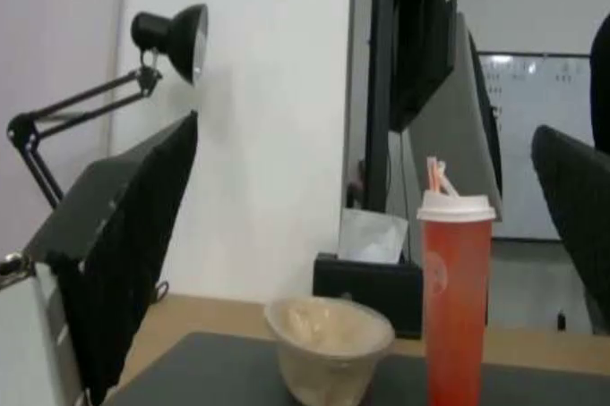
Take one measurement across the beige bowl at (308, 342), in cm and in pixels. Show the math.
Actual size ≈ 13.5 cm
Edges: (266, 319), (372, 376)
Size in the image = √((372 - 266)² + (376 - 319)²) = 120 px
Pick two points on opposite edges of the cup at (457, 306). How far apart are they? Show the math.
Actual size ≈ 6.7 cm
Edges: (425, 304), (486, 309)
Size in the image = √((486 - 425)² + (309 - 304)²) = 61 px
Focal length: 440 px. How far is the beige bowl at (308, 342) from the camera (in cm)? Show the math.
Distance = focal length × actual size / size in the image = 440 × 13.5 / 120 = 49.5 cm
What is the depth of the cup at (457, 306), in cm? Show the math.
Distance = focal length × actual size / size in the image = 440 × 6.7 / 61 = 48.3 cm
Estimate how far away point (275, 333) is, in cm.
48.6
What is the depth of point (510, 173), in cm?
304.3
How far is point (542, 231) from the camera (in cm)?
299.2
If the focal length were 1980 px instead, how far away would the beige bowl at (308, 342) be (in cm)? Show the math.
Distance = focal length × actual size / size in the image = 1980 × 13.5 / 120 = 222.8 cm
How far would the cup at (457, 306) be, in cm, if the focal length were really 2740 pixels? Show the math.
Distance = focal length × actual size / size in the image = 2740 × 6.7 / 61 = 301.0 cm
